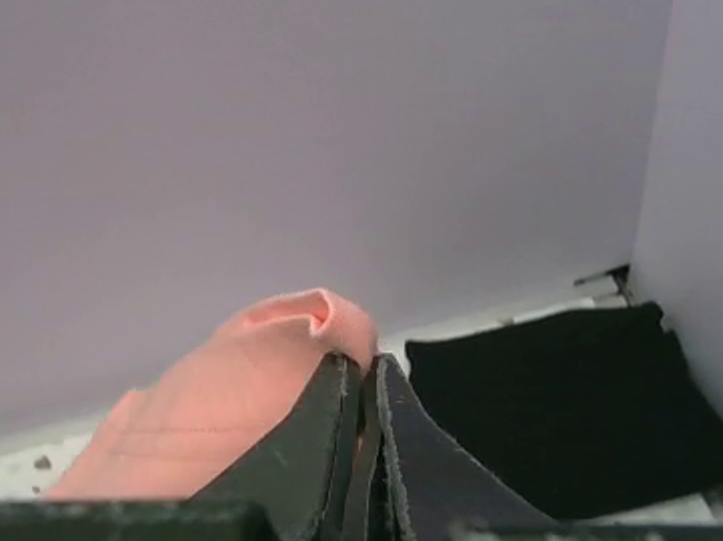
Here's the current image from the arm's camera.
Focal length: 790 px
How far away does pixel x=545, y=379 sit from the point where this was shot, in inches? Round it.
30

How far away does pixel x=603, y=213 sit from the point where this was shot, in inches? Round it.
32

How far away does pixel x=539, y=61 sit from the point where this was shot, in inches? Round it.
26

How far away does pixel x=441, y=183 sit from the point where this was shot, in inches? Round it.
29

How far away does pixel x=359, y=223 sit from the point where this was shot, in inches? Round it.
29

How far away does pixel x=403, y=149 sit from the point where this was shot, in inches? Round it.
27

